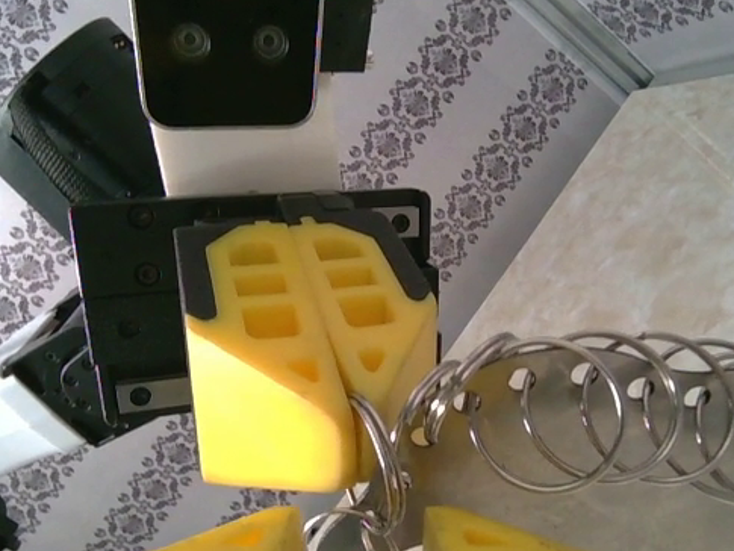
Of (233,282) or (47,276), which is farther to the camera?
(47,276)

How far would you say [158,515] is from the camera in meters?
0.773

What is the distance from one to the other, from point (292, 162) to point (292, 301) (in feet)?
0.221

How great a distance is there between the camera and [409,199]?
186 millimetres

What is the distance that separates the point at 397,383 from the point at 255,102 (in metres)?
0.089

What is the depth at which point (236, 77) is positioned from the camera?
151 millimetres

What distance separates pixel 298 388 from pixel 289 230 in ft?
0.178

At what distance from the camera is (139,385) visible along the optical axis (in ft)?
0.546

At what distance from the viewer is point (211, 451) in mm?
110

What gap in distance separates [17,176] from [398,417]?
0.193 metres

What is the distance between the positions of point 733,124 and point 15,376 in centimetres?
58.0

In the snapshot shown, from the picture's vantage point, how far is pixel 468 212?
774 millimetres

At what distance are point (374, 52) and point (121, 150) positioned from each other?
0.559m

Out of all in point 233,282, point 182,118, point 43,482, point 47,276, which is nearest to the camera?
point 233,282

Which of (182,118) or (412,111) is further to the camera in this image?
(412,111)

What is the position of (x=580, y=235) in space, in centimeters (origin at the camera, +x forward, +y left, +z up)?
(64.2, -22.8, 4.2)

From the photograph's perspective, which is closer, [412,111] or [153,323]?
[153,323]

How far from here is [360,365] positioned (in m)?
0.105

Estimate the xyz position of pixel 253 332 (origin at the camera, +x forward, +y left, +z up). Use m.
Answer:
(0.113, 0.022, -0.011)

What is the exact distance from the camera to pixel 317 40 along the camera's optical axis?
0.497ft

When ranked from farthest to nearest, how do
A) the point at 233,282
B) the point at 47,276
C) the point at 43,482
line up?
the point at 43,482
the point at 47,276
the point at 233,282

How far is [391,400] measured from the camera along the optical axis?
101mm

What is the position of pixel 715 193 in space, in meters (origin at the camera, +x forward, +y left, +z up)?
(0.501, -0.291, 0.069)
